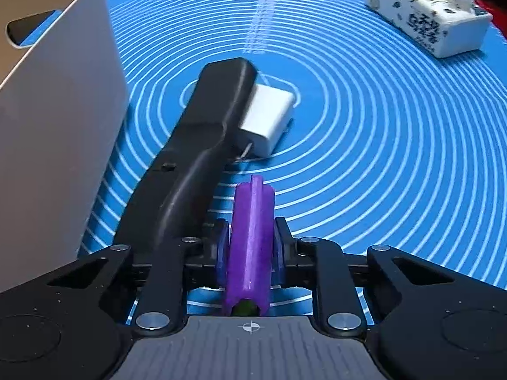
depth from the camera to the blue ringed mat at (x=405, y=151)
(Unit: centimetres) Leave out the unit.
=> 21.6
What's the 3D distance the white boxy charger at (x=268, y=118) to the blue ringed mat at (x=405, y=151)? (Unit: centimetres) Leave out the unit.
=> 10.2
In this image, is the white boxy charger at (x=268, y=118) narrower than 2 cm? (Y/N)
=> N
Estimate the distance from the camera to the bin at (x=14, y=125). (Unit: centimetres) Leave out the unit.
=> 10.7
